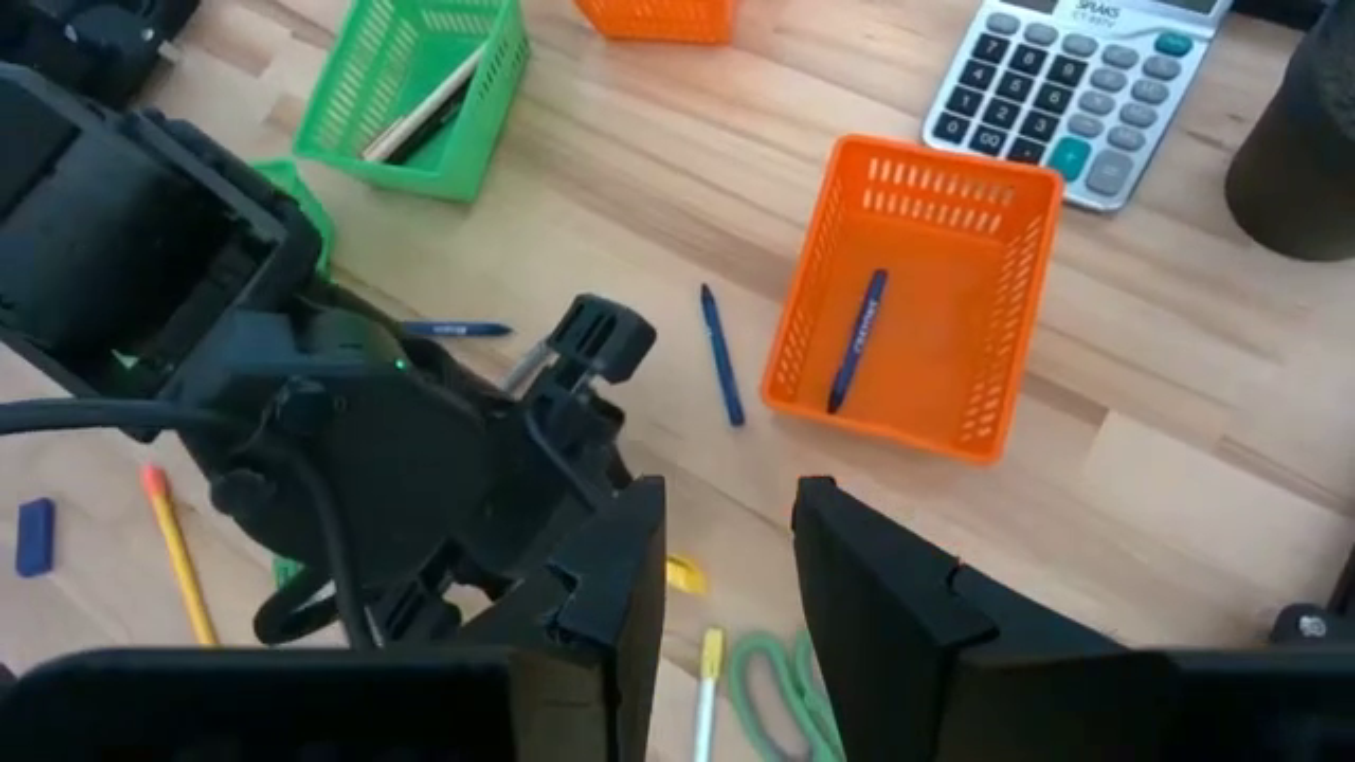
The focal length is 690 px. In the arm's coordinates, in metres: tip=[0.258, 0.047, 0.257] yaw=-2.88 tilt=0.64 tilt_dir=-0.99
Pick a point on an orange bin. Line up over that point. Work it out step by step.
Orange bin: at (934, 214)
Going straight down, the gripper lands at: (809, 541)
Offset right in the image ≈ 0.078 m
Offset up in the image ≈ 0.180 m
Image right, in the arm's axes = (cos(yaw), sin(yaw)) = (cos(-2.88), sin(-2.88)) = (-0.966, -0.259)
Image up, in the arm's axes = (-sin(yaw), cos(yaw)) = (0.259, -0.966)
Move = offset right × image right + offset up × image up = 0.078 × (-0.966, -0.259) + 0.180 × (0.259, -0.966) = (-0.029, -0.194) m
Goal = tip + move = (0.258, 0.047) + (-0.029, -0.194) = (0.229, -0.147) m
Distance to move = √((-0.029)² + (-0.194)²) = 0.196 m
Lined up before moving (within 0.02 m)? 0.196 ≥ 0.02, so no
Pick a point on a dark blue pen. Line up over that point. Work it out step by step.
Dark blue pen: at (869, 314)
Going straight down, the gripper lands at: (809, 541)
Offset right in the image ≈ 0.038 m
Offset up in the image ≈ 0.124 m
Image right, in the arm's axes = (cos(yaw), sin(yaw)) = (cos(-2.88), sin(-2.88)) = (-0.966, -0.259)
Image up, in the arm's axes = (-sin(yaw), cos(yaw)) = (0.259, -0.966)
Move = offset right × image right + offset up × image up = 0.038 × (-0.966, -0.259) + 0.124 × (0.259, -0.966) = (-0.005, -0.130) m
Goal = tip + move = (0.258, 0.047) + (-0.005, -0.130) = (0.253, -0.083) m
Distance to move = √((-0.005)² + (-0.130)²) = 0.130 m
Lined up before moving (within 0.02 m)? 0.130 ≥ 0.02, so no
